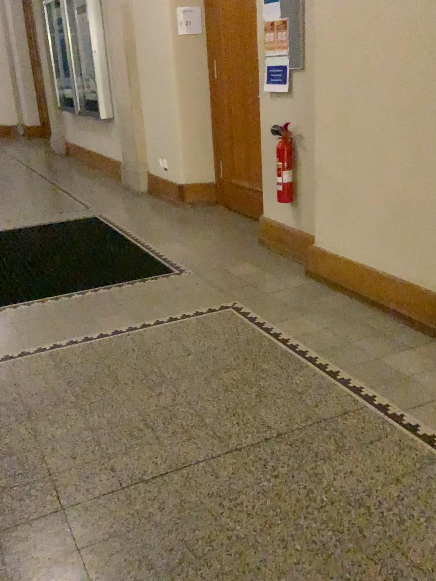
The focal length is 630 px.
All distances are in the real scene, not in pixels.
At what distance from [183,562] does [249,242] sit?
3231mm

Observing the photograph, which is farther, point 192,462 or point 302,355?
point 302,355

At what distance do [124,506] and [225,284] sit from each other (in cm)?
211

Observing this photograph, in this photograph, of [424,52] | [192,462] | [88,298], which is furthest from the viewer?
[88,298]

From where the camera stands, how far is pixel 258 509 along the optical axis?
1967 millimetres

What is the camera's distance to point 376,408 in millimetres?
2470

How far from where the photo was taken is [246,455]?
7.34 feet

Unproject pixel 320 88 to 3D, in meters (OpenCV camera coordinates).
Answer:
(0.57, -1.13, 3.52)

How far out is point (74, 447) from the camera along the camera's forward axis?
2344 millimetres

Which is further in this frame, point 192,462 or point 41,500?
point 192,462

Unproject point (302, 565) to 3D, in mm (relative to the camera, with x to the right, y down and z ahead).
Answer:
(232, 755, 1738)

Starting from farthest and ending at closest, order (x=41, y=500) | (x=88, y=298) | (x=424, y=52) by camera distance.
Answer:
(x=88, y=298), (x=424, y=52), (x=41, y=500)

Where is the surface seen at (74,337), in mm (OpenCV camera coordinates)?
(-748, 243, 3287)

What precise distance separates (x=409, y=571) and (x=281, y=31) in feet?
10.7

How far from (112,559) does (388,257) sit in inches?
84.0

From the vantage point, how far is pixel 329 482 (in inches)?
81.3

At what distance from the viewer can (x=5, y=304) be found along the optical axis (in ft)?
12.6

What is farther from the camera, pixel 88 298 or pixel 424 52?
pixel 88 298

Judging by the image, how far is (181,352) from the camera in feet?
10.0

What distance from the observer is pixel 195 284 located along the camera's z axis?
13.1ft

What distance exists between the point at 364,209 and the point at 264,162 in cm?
133

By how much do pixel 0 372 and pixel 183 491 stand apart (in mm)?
1300

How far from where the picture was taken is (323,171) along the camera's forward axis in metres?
3.67
